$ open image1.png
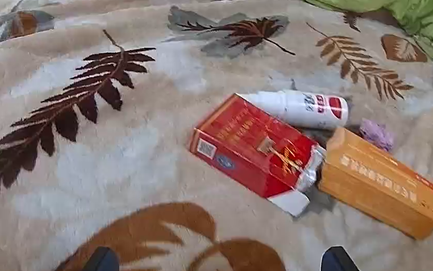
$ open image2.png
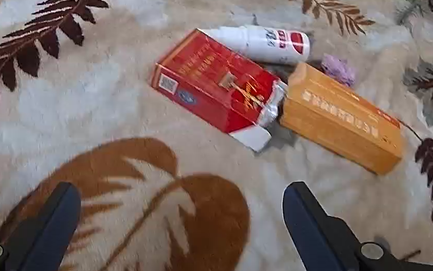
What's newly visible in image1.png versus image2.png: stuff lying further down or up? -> Up
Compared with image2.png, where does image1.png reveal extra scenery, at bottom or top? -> Top
